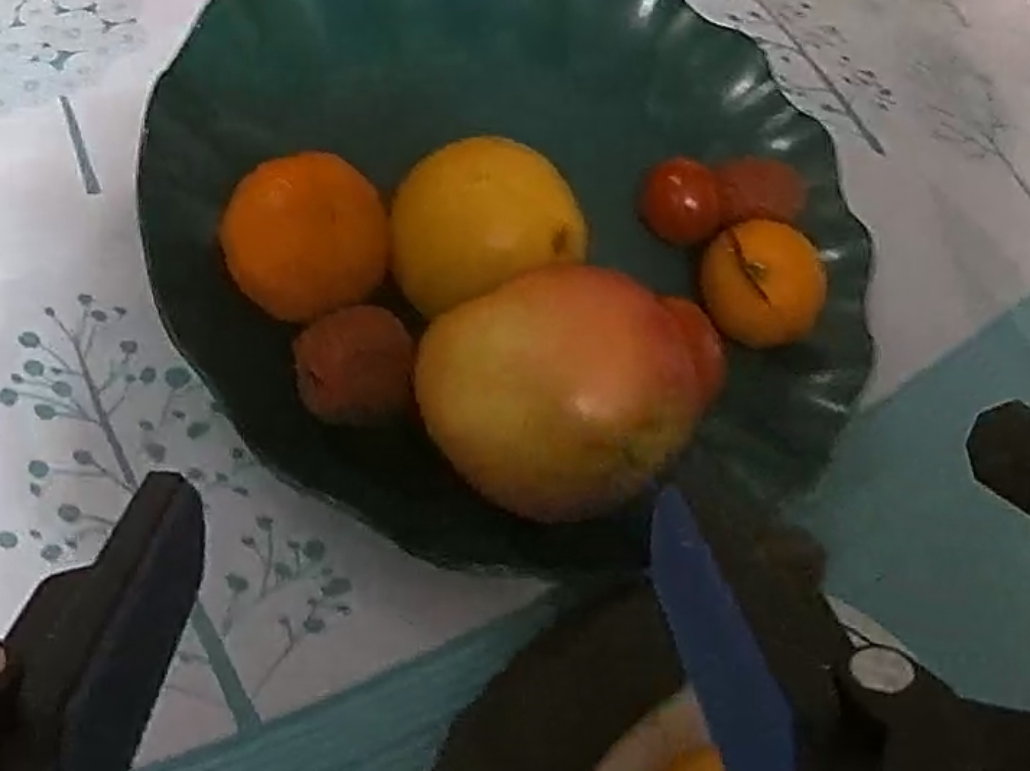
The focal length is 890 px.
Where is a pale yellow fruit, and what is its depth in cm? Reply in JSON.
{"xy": [481, 210], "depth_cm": 22.3}
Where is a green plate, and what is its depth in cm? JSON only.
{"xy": [369, 46], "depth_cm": 30.2}
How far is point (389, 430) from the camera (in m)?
0.23
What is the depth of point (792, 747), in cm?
6.6
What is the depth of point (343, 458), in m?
0.22
